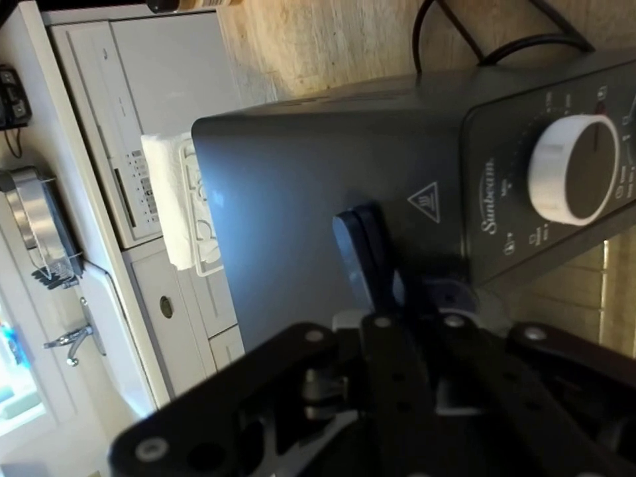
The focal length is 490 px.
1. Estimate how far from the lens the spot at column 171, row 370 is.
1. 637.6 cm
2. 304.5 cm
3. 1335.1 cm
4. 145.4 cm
4
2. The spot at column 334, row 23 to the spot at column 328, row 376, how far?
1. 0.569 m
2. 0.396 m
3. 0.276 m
2
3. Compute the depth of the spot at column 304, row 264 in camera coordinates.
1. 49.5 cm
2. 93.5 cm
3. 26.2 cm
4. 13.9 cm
3
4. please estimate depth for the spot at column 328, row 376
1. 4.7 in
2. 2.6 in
1
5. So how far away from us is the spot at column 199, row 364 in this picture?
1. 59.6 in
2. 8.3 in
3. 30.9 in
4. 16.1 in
1
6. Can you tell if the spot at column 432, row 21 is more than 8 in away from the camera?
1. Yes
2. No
1
